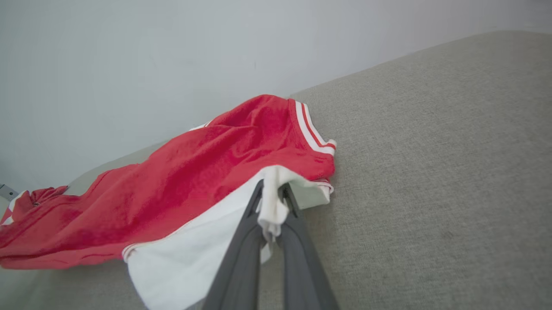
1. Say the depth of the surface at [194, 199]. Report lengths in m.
0.231 m
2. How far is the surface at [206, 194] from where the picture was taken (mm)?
229 mm
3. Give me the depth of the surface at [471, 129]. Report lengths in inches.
6.9 in
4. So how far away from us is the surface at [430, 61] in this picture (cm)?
28.1 cm
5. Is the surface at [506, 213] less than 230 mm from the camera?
yes
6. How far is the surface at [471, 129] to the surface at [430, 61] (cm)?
15.3 cm
